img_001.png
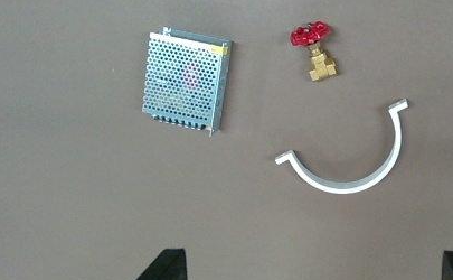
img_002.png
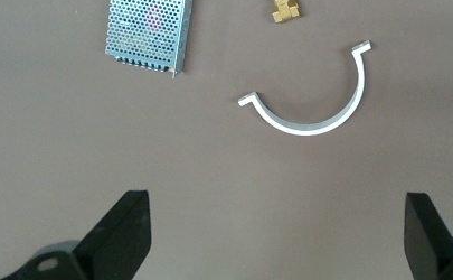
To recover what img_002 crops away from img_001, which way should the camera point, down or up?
up
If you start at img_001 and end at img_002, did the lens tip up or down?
down
